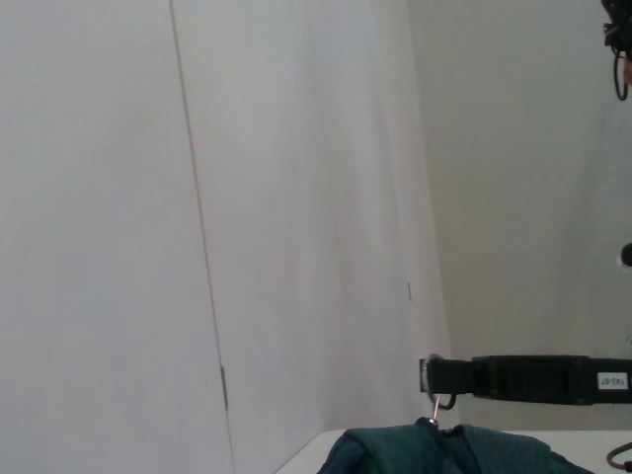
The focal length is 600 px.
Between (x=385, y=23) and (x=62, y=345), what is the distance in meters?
1.100

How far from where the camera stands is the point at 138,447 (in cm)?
48.7

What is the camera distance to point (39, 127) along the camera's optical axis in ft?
1.420

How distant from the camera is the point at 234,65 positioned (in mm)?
696

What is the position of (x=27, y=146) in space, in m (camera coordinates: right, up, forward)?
(-0.196, 0.065, 0.422)

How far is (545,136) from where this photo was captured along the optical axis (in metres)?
1.475

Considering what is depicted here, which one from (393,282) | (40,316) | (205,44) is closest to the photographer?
(40,316)

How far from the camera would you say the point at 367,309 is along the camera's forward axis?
101.0cm

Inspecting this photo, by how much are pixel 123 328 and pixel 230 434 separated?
187 mm

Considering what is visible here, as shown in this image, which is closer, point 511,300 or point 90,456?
point 90,456

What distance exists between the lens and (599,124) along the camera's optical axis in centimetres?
143.8

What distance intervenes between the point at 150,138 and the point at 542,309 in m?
1.221

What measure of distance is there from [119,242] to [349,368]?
0.501 metres

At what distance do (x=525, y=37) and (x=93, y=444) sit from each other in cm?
139.3

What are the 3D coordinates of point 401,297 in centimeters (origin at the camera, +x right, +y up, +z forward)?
(18.2, -11.5, 119.0)

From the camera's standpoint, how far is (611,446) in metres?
0.678

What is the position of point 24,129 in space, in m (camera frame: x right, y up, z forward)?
(-0.198, 0.076, 0.421)

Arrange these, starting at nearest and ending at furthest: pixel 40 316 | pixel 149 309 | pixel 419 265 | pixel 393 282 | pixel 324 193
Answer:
pixel 40 316 < pixel 149 309 < pixel 324 193 < pixel 393 282 < pixel 419 265

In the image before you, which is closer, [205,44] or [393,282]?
[205,44]

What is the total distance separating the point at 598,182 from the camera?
1.445 meters

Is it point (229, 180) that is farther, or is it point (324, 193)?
point (324, 193)

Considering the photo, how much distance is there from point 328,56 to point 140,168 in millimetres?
535

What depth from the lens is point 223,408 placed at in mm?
599
